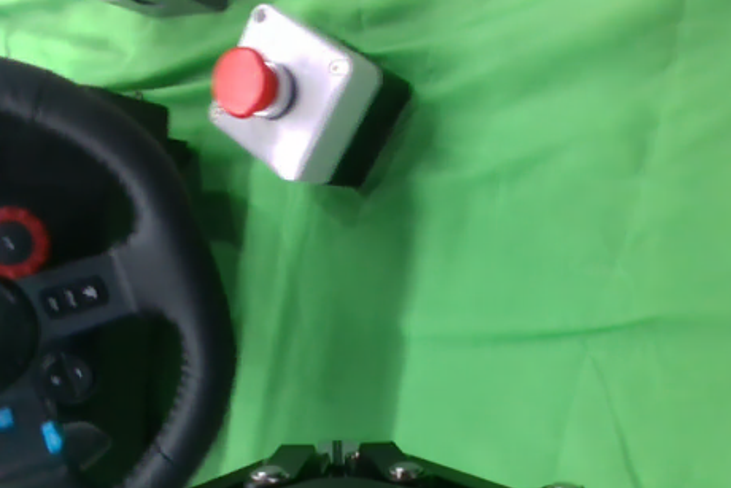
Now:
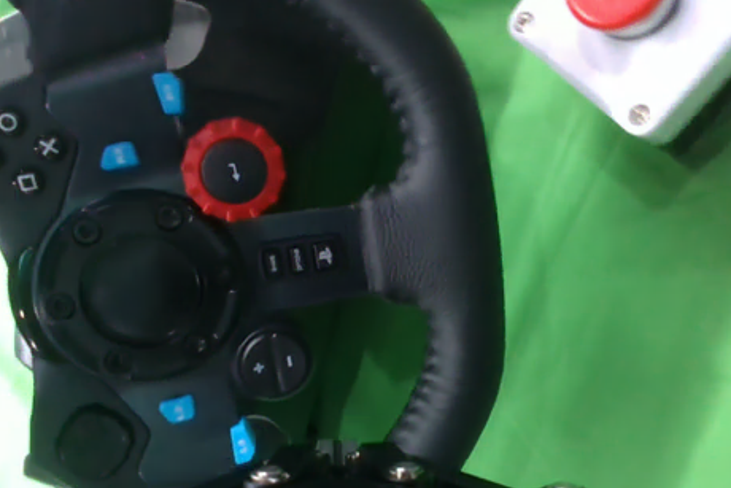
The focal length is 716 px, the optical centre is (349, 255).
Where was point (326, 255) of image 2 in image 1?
[92, 292]
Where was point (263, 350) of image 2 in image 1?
[57, 367]
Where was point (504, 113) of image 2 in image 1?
[251, 171]
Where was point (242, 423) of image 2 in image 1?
[50, 423]
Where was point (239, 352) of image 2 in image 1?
[40, 370]
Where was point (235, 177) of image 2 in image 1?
[11, 247]
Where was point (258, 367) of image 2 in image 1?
[55, 380]
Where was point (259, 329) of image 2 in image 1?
[51, 352]
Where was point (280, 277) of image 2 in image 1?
[61, 312]
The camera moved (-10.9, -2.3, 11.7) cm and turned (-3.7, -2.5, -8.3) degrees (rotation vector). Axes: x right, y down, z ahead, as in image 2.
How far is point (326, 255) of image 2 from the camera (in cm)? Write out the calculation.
Match in image 1: (92, 292)
Lens distortion: small
With the camera's turn undone = (92, 292) rotated by (3.7, 2.5, 8.3) degrees = (127, 211)
Parallax in x = 127 - 326 = -199 px
Pixels from centre = 127 - 349 = -222 px
Depth = (focal length × move right - pixels from centre × move ahead) / parallax = (716 × (-10.9) - (-222) × 11.7) / (-199) = (-7804.4 - (-2597.4)) / (-199) = -5207 / (-199) = 26.2 cm
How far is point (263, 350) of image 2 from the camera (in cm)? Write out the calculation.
Match in image 1: (57, 367)
Lens distortion: small
With the camera's turn undone = (57, 367) rotated by (3.7, 2.5, 8.3) degrees = (85, 279)
Parallax in x = 85 - 263 = -178 px
Pixels from centre = 85 - 349 = -264 px
Depth = (focal length × move right - pixels from centre × move ahead) / parallax = (716 × (-10.9) - (-264) × 11.7) / (-178) = (-7804.4 - (-3088.8)) / (-178) = -4715.6 / (-178) = 26.5 cm
